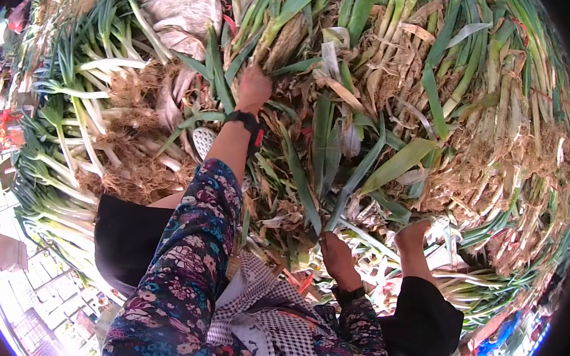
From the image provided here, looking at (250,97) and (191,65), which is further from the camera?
(191,65)

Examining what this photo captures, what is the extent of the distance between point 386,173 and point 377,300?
0.61 m

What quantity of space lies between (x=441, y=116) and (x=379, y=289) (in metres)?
0.67

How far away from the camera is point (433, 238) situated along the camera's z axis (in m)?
0.56

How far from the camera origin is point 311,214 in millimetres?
569

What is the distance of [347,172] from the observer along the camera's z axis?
541 millimetres

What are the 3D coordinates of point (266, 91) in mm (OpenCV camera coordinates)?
(-39, -191, 426)

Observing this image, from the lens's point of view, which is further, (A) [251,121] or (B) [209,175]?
(A) [251,121]

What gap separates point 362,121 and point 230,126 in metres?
0.26

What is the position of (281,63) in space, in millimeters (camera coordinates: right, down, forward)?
(-7, -299, 481)

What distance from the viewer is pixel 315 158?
50.1 centimetres

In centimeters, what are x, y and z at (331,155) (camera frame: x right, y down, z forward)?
(10.8, -5.2, 47.1)

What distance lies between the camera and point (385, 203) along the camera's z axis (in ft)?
1.62

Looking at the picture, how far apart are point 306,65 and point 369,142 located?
23.9 centimetres

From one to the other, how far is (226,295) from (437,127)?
575 mm

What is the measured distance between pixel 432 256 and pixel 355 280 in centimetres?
49.3

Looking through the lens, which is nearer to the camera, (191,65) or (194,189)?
(194,189)

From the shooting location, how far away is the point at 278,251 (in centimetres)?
66.1

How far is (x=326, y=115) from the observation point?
0.46 metres

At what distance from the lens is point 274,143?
578 millimetres

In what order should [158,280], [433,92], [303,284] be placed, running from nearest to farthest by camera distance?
1. [158,280]
2. [433,92]
3. [303,284]

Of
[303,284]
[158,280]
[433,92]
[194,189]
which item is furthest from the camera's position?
[303,284]

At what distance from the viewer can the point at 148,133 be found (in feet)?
1.81
